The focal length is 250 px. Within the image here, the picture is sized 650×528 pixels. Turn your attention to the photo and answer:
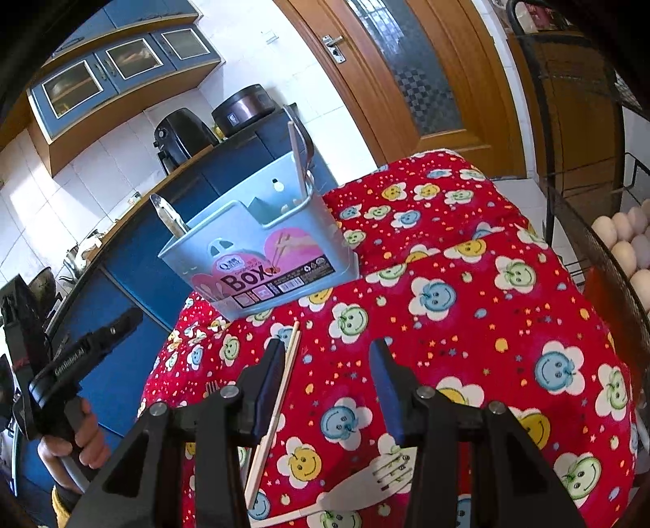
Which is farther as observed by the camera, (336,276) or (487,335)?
(336,276)

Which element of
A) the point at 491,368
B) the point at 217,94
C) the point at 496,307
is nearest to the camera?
the point at 491,368

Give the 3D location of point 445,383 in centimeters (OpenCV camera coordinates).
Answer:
(7.7, 6.5, 13.7)

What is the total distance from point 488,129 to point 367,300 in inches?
51.58

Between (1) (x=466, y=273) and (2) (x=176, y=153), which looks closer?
(1) (x=466, y=273)

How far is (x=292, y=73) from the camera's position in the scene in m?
0.997

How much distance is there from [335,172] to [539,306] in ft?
4.934

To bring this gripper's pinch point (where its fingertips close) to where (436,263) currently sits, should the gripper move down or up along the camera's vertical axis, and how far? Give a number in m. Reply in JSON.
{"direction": "up", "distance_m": 0.052}

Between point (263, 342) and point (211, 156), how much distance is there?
82.0cm

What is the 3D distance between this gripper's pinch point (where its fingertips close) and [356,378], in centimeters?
6.4

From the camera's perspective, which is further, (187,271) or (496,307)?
(187,271)

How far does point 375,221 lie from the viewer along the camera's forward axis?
32.3 centimetres

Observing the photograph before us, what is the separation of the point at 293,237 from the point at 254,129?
1.010 meters

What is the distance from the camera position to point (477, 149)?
0.998 meters

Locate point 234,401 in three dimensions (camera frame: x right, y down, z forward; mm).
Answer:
(-30, 39, 71)

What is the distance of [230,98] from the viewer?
919mm

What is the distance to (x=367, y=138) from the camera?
3.941 feet

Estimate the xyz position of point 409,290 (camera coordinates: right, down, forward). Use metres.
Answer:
(0.069, 0.007, 0.198)

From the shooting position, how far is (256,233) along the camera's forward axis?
214 millimetres

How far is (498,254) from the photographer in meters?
0.173

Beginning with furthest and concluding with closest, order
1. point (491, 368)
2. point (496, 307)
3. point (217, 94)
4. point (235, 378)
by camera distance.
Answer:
1. point (217, 94)
2. point (235, 378)
3. point (496, 307)
4. point (491, 368)

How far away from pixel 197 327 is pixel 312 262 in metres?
0.256

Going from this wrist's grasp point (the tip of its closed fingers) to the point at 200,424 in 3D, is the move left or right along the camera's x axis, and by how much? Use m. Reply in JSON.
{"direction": "left", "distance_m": 0.038}

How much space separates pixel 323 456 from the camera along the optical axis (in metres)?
0.144

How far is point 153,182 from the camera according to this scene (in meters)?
0.985

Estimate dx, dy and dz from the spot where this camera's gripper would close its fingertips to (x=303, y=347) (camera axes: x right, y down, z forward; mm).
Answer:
(-22, 24, 99)

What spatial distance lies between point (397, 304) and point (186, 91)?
1808 millimetres
